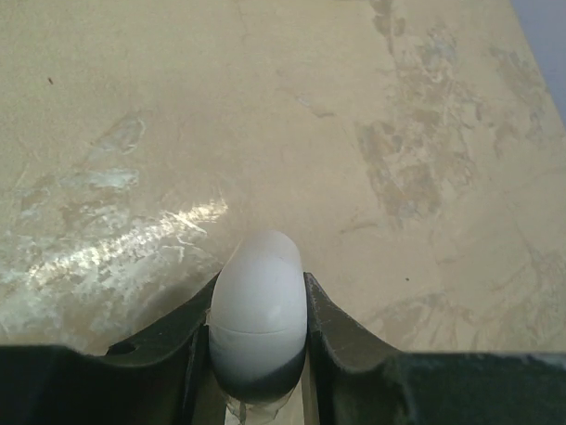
What's the depth of point [19, 232] in this frame?
0.143 m.

Need depth of point [293, 14] from the camera.
0.254 m.

What's the distance from my viewpoint to point [94, 153]?
0.165 m.

How far away from the viewer does point [110, 112] sit?
0.173 m.

the camera and point [547, 17] less than 0.3 m apart?
Nope.

Work out how far point [405, 308] is from the camera's viewpoint.
0.244 m.

